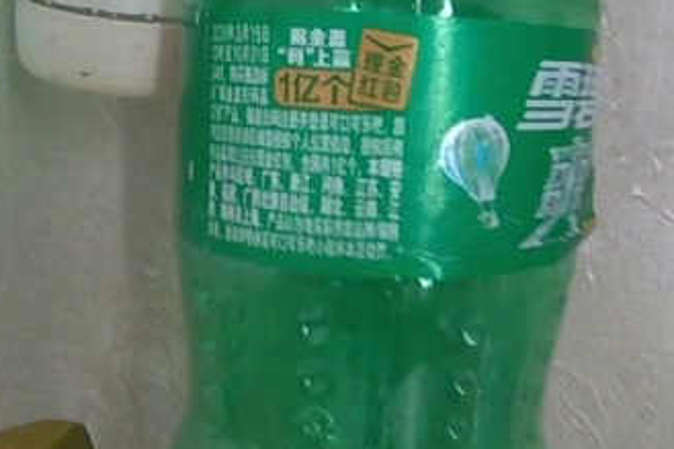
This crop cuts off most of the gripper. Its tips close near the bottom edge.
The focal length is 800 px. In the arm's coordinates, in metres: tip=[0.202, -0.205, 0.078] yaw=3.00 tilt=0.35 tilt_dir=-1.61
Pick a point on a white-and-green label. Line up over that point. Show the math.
White-and-green label: pixel (363, 144)
Where the gripper would land: (412, 422)
Gap right in the image ≈ -0.006 m
Gap up in the image ≈ 0.035 m
Image right, in the arm's axes = (cos(yaw), sin(yaw)) = (cos(3.00), sin(3.00)) = (-0.990, 0.141)
Image up, in the arm's axes = (-sin(yaw), cos(yaw)) = (-0.141, -0.990)
Move = gap right * image right + gap up * image up = -0.006 * (-0.990, 0.141) + 0.035 * (-0.141, -0.990) = (0.001, -0.035) m
Target = tip + move = (0.202, -0.205) + (0.001, -0.035) = (0.203, -0.240) m
Length of the move = sqrt(0.001^2 + (-0.035)^2) = 0.035 m
Lined up before moving (within 0.02 m)? 0.035 >= 0.02, so no
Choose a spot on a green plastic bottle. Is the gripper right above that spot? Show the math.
Green plastic bottle: pixel (386, 212)
Where the gripper would land: (412, 422)
Gap right in the image ≈ -0.003 m
Gap up in the image ≈ 0.028 m
Image right, in the arm's axes = (cos(yaw), sin(yaw)) = (cos(3.00), sin(3.00)) = (-0.990, 0.141)
Image up, in the arm's axes = (-sin(yaw), cos(yaw)) = (-0.141, -0.990)
Move = gap right * image right + gap up * image up = -0.003 * (-0.990, 0.141) + 0.028 * (-0.141, -0.990) = (-0.001, -0.028) m
Target = tip + move = (0.202, -0.205) + (-0.001, -0.028) = (0.201, -0.233) m
Length of the move = sqrt((-0.001)^2 + (-0.028)^2) = 0.028 m
Lined up (within 0.02 m)? 0.028 >= 0.02, so no
